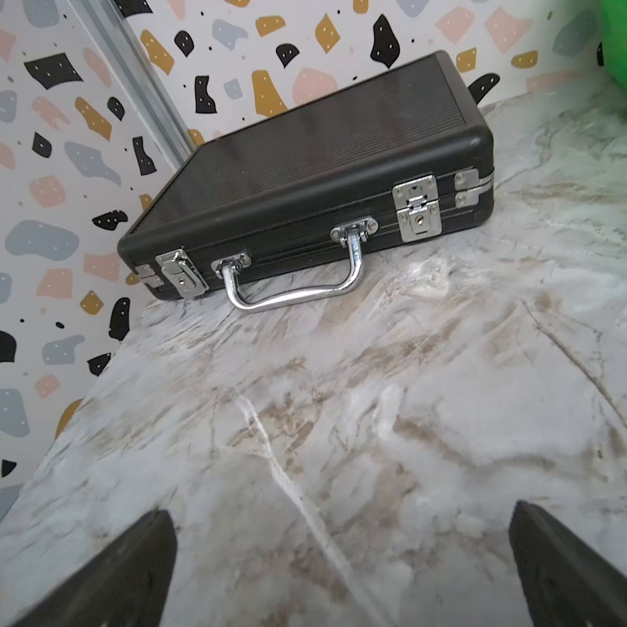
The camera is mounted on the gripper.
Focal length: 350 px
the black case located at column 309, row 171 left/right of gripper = left
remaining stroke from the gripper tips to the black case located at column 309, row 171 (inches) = 8.4
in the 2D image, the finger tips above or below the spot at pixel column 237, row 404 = below
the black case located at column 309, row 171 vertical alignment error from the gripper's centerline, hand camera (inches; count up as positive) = 2.6
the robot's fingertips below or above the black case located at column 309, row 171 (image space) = below
